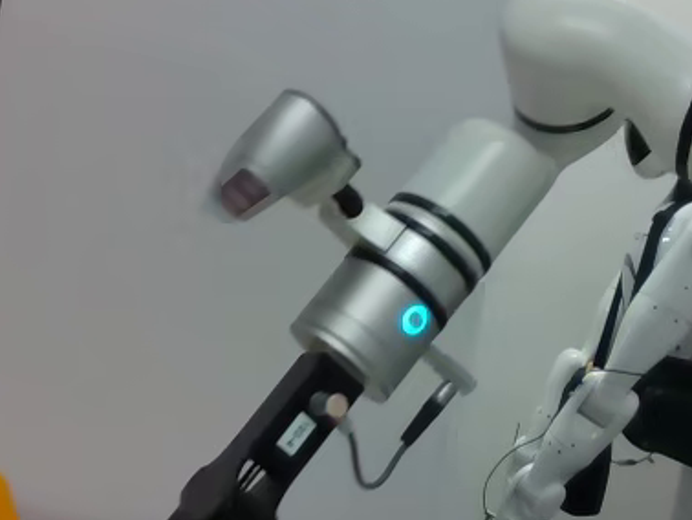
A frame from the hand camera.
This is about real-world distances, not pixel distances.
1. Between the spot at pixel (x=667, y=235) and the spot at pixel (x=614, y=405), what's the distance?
30.2 cm or so.
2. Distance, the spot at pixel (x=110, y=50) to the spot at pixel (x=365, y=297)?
I get 35.4 cm.
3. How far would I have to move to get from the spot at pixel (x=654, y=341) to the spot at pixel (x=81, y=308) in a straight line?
121.3 cm or so.
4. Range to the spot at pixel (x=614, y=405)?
Roughly 184.0 cm from the viewpoint.
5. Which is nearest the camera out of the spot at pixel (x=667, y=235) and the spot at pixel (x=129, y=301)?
The spot at pixel (x=129, y=301) is nearer.
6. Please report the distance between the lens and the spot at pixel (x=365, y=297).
Around 57.2 cm.
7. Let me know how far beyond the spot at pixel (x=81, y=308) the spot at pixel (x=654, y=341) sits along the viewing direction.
The gap is 99.0 cm.
